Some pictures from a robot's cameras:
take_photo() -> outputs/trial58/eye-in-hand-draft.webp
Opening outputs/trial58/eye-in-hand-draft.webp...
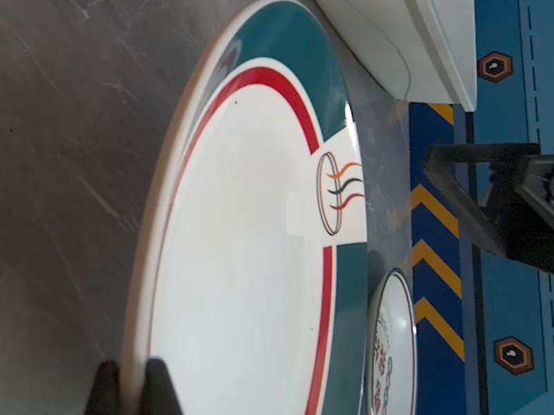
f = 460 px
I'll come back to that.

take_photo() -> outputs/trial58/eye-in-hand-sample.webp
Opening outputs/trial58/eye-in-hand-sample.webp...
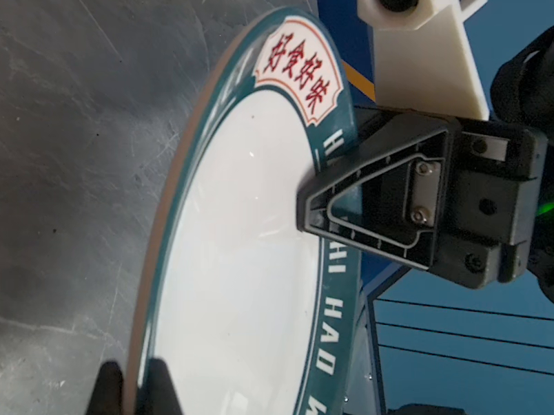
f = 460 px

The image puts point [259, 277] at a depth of 7 inches.
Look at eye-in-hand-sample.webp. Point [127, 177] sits 10 inches from the camera.
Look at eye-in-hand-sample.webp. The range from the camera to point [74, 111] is 9 inches.
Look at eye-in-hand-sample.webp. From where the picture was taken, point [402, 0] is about 9 inches away.
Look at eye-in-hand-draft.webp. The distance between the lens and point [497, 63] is 33 inches.
